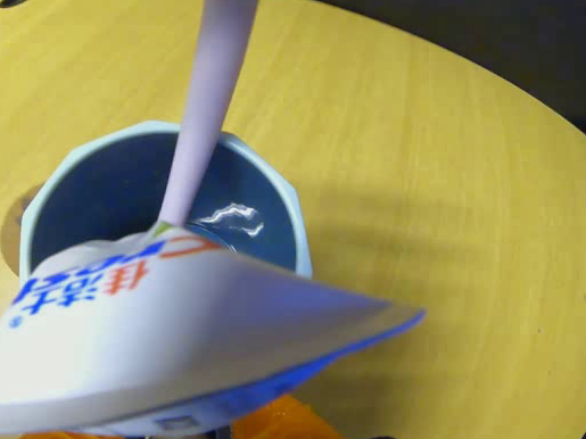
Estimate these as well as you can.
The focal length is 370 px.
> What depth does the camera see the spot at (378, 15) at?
roughly 38 cm
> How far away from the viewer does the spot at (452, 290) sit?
roughly 24 cm
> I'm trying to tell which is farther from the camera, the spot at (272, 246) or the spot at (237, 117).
the spot at (237, 117)
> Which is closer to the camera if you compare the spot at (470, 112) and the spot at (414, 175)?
the spot at (414, 175)
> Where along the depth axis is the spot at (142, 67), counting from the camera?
roughly 27 cm
